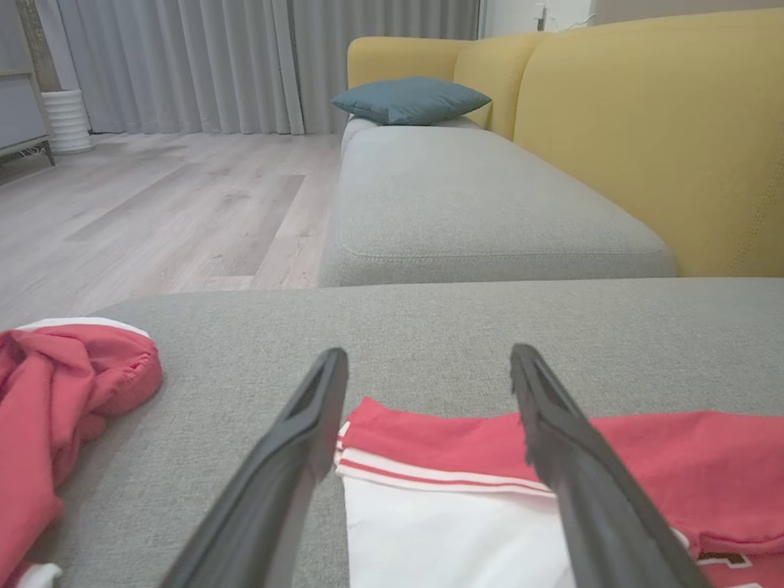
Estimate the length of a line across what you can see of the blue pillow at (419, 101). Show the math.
Real size ~ 65.2 cm
Edge pixels: (331, 101), (490, 101)
Size in pixels = 490 - 331 = 159 px
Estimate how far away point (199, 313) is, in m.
0.38
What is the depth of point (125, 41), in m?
2.91
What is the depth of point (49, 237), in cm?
141.8
